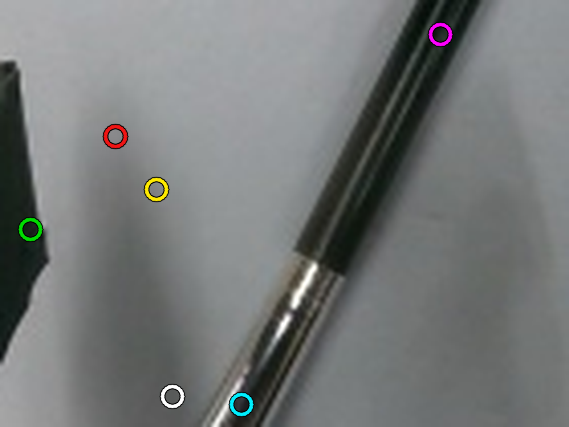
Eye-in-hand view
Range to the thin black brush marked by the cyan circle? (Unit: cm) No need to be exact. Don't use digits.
eleven centimetres
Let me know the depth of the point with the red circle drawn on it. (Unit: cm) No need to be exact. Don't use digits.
twelve centimetres
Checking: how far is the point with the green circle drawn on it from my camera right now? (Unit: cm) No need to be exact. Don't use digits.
ten centimetres
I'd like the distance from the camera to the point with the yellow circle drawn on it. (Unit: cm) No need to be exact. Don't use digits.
twelve centimetres
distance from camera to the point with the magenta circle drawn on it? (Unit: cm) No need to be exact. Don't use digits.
eleven centimetres
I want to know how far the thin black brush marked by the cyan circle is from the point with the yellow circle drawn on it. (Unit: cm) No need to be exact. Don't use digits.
three centimetres
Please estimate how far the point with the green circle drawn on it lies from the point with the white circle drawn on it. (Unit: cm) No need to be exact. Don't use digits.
three centimetres
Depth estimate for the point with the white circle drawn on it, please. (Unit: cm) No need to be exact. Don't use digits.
twelve centimetres
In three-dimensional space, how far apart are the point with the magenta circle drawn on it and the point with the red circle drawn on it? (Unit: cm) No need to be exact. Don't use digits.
four centimetres
